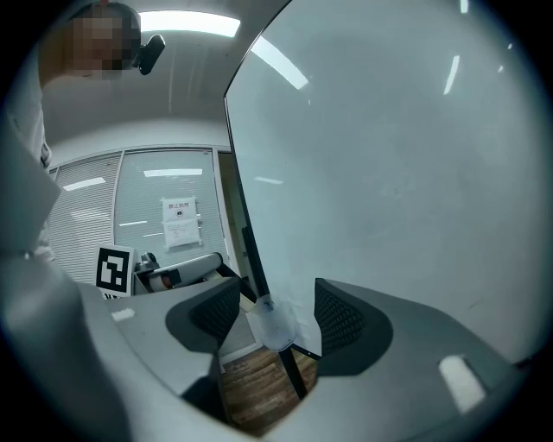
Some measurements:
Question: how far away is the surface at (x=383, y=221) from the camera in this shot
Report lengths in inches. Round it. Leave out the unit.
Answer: 4

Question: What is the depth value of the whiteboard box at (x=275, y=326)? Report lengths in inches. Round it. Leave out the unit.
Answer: 8

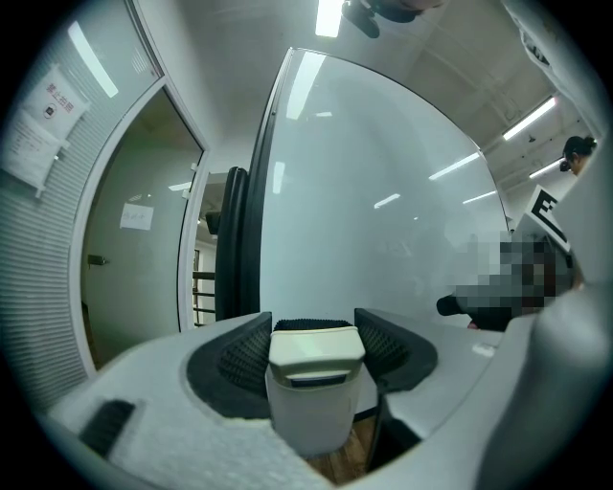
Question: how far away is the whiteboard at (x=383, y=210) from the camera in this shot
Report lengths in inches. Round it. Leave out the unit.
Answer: 7

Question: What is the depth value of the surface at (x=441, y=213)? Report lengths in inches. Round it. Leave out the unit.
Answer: 8

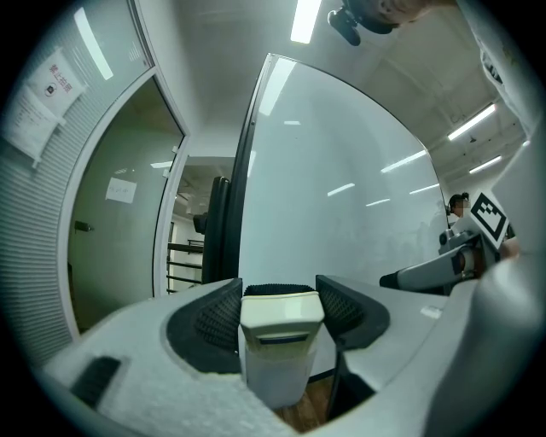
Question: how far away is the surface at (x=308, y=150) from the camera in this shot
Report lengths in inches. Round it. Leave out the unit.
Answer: 8

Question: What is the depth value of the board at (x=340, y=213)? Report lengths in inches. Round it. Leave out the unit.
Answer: 7

